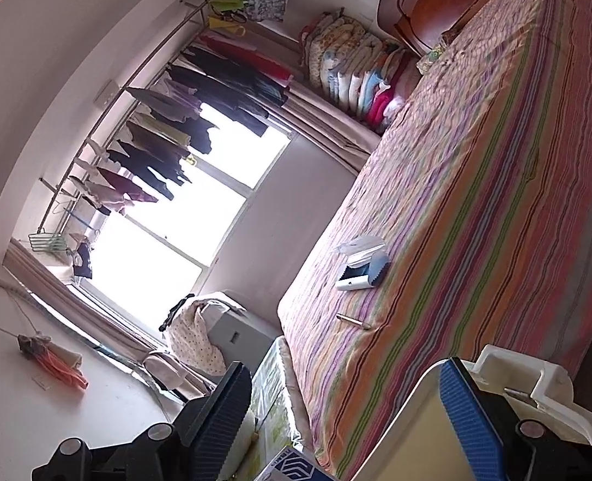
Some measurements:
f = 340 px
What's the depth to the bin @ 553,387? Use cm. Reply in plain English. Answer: About 12cm.
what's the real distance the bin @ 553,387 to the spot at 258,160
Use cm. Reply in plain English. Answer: Around 315cm.
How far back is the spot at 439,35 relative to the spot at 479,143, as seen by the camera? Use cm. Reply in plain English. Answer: Around 134cm, I think.
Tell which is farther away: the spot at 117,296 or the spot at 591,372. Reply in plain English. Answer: Looks like the spot at 117,296.
